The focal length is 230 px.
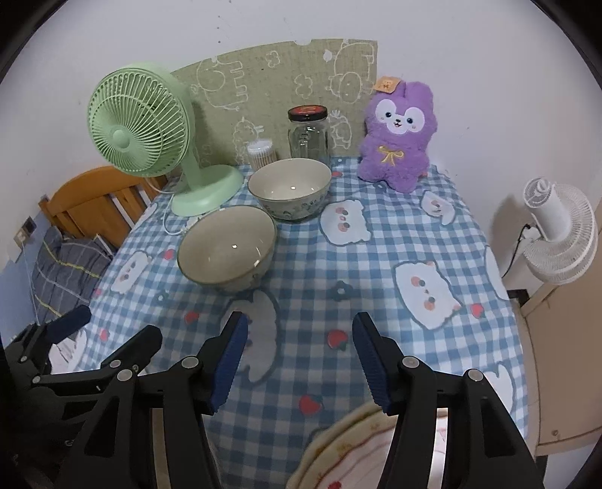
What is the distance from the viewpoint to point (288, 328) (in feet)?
0.849

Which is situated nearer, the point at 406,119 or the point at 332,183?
the point at 406,119

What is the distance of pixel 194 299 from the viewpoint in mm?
298

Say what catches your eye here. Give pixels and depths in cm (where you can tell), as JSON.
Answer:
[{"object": "green desk fan", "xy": [151, 135], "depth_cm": 24.9}, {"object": "white fan", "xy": [557, 233]}, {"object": "cream patterned plate", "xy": [346, 457]}]

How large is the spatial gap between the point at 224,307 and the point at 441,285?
11.30 inches

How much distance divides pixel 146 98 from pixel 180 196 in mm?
255

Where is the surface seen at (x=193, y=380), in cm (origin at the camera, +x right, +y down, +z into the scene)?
(-3.7, 4.3, 6.7)

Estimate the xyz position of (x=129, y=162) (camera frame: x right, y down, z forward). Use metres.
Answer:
(-0.278, -0.158, 0.280)

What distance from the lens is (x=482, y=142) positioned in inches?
14.83

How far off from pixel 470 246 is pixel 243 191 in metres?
0.427

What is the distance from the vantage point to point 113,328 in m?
0.271

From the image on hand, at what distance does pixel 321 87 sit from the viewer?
368 mm

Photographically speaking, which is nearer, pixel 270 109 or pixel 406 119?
pixel 406 119

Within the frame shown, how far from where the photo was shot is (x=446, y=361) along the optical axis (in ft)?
0.669

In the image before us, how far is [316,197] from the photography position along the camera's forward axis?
12.18 inches

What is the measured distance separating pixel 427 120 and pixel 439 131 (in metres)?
0.127

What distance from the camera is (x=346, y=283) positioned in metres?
0.288

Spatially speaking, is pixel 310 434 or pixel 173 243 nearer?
pixel 310 434
